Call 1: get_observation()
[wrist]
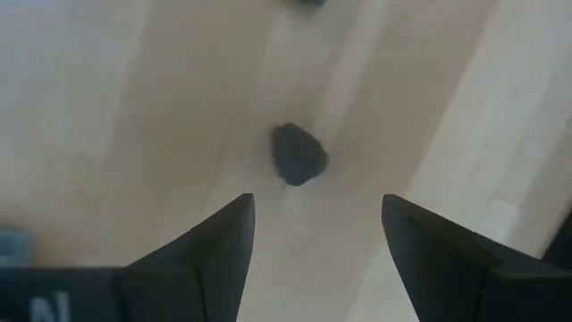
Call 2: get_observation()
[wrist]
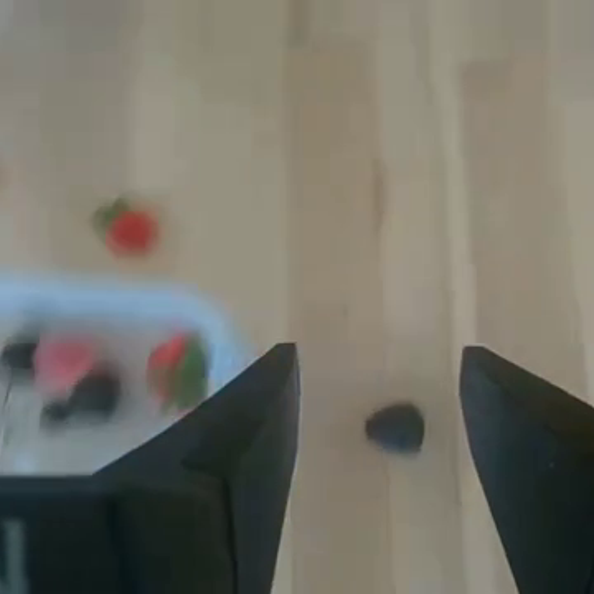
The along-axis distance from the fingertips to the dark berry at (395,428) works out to 11.7 cm.
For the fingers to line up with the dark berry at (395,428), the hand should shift 1.9 cm to the right.
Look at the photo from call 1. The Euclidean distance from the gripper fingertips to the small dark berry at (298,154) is 3.4 cm.
